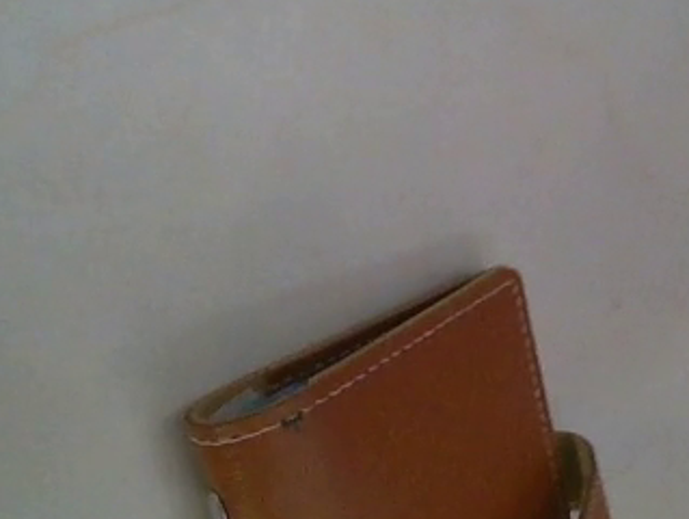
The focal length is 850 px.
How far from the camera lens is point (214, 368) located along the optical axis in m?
0.145

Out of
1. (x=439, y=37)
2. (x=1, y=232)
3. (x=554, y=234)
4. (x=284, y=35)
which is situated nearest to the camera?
(x=1, y=232)

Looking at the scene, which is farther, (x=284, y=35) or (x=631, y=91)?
(x=631, y=91)

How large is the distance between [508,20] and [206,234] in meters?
0.086

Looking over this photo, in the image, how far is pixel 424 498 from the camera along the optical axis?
15.2 centimetres

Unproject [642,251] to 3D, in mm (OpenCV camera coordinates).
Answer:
(79, -2, 216)

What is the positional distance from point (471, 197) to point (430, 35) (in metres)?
0.034

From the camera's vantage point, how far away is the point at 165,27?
0.456ft

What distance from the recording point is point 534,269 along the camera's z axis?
191 mm

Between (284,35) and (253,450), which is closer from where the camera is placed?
(253,450)

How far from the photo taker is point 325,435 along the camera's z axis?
138 mm

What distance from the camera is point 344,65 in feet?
0.522

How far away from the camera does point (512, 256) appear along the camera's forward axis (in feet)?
0.613

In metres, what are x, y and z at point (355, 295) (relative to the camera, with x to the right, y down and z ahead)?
(0.002, 0.007, 0.161)

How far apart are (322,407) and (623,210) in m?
0.110

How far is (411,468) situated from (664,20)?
14.4cm

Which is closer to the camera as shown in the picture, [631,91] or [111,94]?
[111,94]

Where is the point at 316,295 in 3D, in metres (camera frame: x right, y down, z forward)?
(-0.005, 0.007, 0.156)

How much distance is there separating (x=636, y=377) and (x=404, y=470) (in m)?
0.094

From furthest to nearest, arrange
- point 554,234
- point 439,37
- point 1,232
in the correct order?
point 554,234 > point 439,37 > point 1,232

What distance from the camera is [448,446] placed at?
0.510 ft

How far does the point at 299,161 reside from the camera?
0.504ft

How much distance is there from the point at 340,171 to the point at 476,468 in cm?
6.2
